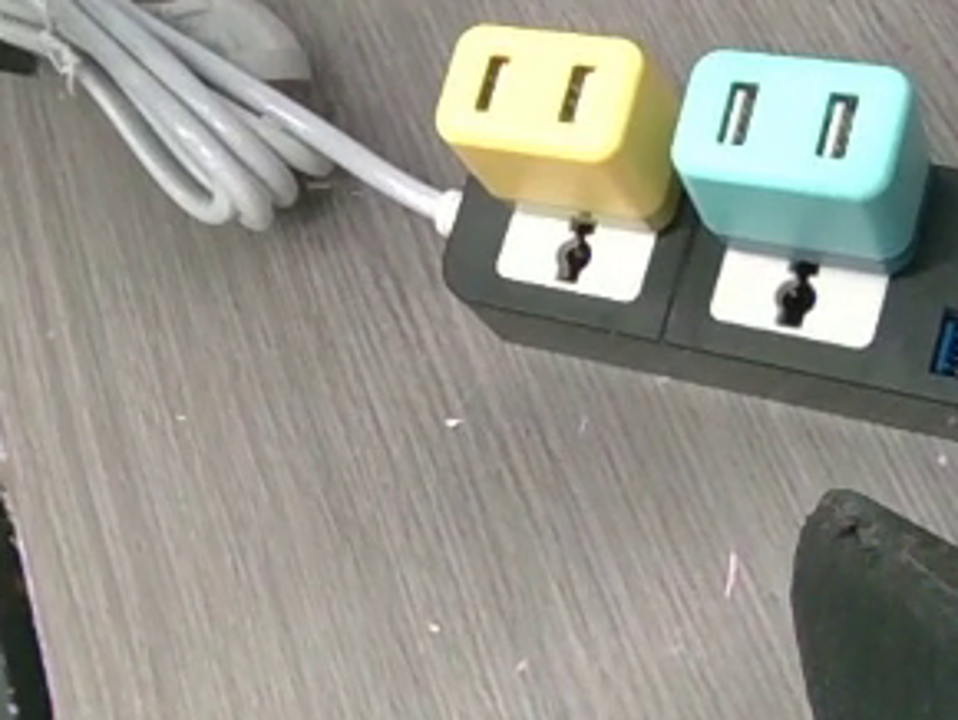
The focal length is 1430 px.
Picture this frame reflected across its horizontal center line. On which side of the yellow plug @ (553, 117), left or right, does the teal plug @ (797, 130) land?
right

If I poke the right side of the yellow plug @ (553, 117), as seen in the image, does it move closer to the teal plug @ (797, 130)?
no

